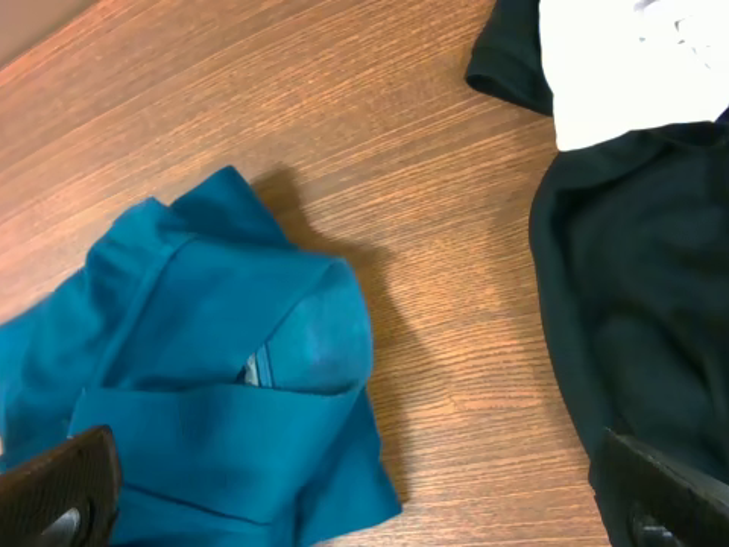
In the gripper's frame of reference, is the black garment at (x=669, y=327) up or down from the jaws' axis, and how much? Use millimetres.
Down 46 mm

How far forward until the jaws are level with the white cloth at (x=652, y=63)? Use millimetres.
Around 166 mm

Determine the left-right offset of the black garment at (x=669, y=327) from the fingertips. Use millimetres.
Right 139 mm

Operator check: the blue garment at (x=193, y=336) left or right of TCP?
Left

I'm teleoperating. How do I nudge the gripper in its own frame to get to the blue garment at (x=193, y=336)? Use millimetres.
Left 104 mm, then down 86 mm, then forward 179 mm

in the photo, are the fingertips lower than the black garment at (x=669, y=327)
Yes

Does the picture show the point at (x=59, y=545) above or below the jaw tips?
Below

